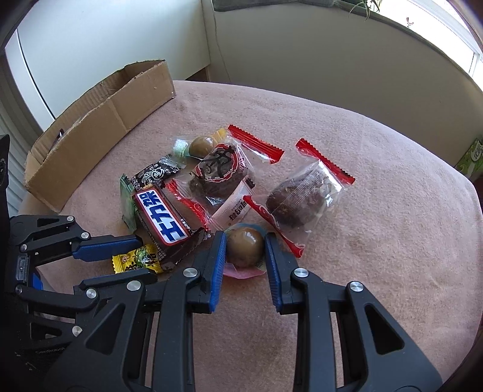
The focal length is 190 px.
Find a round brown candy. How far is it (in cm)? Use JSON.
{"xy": [245, 247], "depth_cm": 11.3}
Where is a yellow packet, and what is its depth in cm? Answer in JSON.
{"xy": [141, 257], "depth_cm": 11.5}
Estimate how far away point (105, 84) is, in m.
0.248
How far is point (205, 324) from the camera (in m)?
0.096
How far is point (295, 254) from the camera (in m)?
0.116
